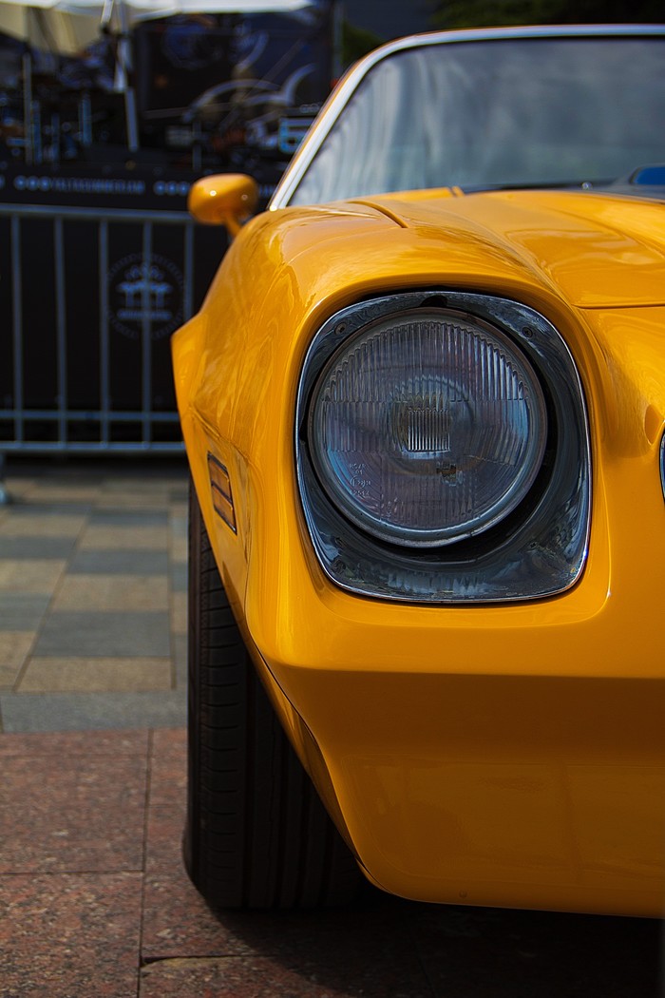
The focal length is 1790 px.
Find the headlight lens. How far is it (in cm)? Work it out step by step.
Pixel: (427, 426)
Edges: (328, 494), (527, 360)
Apparent size = sqrt((527 - 328)**2 + (494 - 360)**2) = 240 px
Real size ~ 18.1 cm
Depth = focal length * real size / apparent size = 1790 * 18.1 / 240 = 135.0 cm
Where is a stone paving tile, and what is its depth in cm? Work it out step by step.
Pixel: (96, 676)
Edges: (22, 678), (172, 676)
Apparent size = sqrt((172 - 22)**2 + (678 - 676)**2) = 150 px
Real size ~ 21.8 cm
Depth = focal length * real size / apparent size = 1790 * 21.8 / 150 = 260.1 cm
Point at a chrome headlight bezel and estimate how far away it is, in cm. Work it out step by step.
Pixel: (507, 541)
Edges: (460, 293), (463, 601)
Apparent size = sqrt((463 - 460)**2 + (601 - 293)**2) = 308 px
Real size ~ 23.0 cm
Depth = focal length * real size / apparent size = 1790 * 23.0 / 308 = 133.7 cm
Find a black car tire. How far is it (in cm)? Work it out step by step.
Pixel: (246, 771)
Edges: (193, 489), (285, 905)
Apparent size = sqrt((285 - 193)**2 + (905 - 489)**2) = 426 px
Real size ~ 39.6 cm
Depth = focal length * real size / apparent size = 1790 * 39.6 / 426 = 166.4 cm
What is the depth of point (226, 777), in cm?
164.4
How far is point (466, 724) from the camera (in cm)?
129.4
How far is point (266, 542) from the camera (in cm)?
132.5
